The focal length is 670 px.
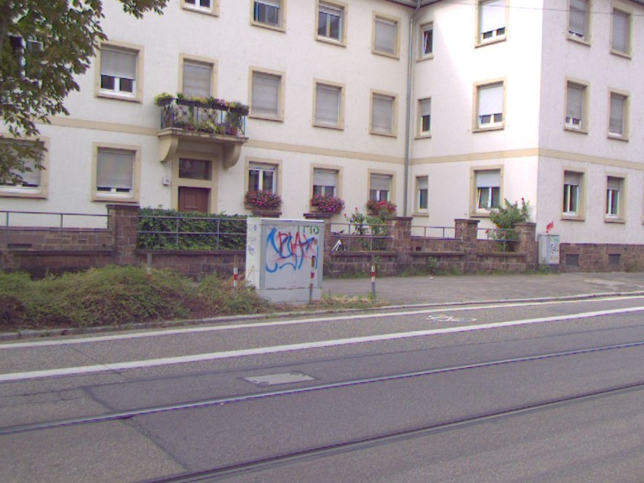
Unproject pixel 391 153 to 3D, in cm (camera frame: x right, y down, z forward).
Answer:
(276, -340, 2702)

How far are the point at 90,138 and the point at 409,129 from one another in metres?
13.1

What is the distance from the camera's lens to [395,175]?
27.2 m

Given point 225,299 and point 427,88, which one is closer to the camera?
point 225,299

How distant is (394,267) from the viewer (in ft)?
62.7

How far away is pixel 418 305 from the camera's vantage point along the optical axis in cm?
1262

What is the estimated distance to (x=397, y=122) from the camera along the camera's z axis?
27.1 metres

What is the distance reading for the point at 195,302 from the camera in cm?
1067

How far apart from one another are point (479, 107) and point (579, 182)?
173 inches

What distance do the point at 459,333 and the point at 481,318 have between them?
179 cm

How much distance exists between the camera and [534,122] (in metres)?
22.8

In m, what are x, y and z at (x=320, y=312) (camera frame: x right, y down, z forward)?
(-0.02, 1.14, 11.30)

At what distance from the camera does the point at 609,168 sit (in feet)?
84.1

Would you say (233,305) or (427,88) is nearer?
(233,305)

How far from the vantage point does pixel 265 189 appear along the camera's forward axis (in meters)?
23.3

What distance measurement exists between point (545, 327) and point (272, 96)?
15444 millimetres

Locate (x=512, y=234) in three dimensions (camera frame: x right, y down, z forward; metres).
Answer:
(6.35, -0.23, 22.81)

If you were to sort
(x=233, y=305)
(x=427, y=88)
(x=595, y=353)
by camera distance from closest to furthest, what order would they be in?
(x=595, y=353)
(x=233, y=305)
(x=427, y=88)

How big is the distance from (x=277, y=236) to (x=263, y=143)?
1164 centimetres

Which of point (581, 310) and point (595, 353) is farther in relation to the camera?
point (581, 310)

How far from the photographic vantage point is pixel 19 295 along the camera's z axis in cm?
878

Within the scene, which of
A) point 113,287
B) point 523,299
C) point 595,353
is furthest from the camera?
point 523,299

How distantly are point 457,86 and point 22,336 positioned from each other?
66.9 ft
